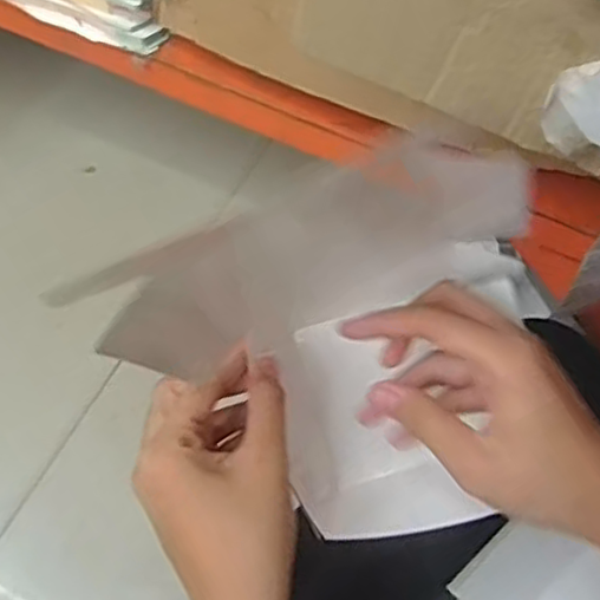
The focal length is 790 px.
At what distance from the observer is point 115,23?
0.67 metres

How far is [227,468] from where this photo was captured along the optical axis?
36.1cm

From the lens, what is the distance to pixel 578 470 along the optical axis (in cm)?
32.9

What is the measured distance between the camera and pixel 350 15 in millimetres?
456

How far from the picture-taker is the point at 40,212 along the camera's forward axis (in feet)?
2.74

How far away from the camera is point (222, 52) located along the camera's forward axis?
62.9 cm

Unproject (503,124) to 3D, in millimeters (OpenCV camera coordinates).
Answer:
(130, -113, 488)

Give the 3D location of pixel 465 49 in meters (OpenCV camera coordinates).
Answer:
(0.100, -0.151, 0.455)

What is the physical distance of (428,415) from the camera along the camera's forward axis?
34.9cm

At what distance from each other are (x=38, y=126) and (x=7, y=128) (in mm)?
29

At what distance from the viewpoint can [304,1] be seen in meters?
0.46

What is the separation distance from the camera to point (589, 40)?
0.42 metres

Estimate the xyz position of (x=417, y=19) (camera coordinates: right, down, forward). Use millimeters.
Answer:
(70, -166, 448)
